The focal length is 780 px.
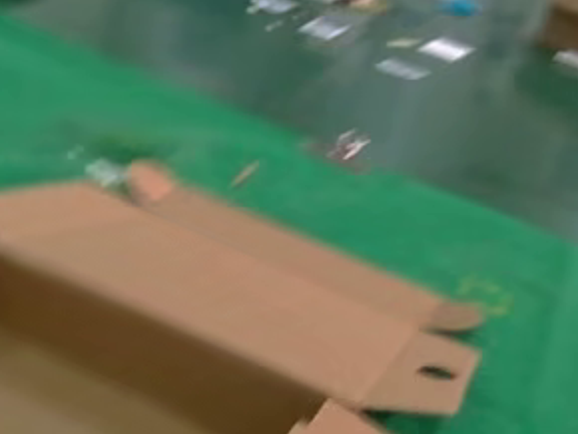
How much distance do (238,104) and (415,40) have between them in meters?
1.396

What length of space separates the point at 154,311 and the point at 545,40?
416.6cm

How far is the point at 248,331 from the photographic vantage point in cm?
45.9

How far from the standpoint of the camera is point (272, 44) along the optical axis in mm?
3305

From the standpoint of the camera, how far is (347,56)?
133.28 inches

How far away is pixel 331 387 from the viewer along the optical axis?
0.419m

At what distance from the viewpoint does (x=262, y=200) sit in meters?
0.684

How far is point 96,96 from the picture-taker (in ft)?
2.595

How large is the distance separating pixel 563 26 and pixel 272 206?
3.748 meters

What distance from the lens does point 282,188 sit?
70.9 cm

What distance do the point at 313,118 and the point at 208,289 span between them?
7.583ft

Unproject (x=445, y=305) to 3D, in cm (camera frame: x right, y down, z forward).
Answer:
(12.1, 6.8, 59.6)

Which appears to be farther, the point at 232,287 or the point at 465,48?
the point at 465,48

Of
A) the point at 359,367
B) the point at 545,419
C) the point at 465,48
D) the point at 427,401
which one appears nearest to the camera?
the point at 427,401

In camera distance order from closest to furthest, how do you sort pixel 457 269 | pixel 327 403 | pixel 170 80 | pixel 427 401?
1. pixel 327 403
2. pixel 427 401
3. pixel 457 269
4. pixel 170 80

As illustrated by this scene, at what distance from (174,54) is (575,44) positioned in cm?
217.1

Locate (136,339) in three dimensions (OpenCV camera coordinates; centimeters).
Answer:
(-8.3, 6.7, 44.9)

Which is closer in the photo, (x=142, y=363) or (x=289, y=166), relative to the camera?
(x=142, y=363)

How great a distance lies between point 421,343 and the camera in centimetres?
52.4

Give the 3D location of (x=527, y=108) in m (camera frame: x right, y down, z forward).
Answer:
(1.046, -0.478, 3.326)

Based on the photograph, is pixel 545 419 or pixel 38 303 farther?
pixel 545 419

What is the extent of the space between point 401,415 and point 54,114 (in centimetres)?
43.6

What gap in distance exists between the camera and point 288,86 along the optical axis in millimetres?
2972
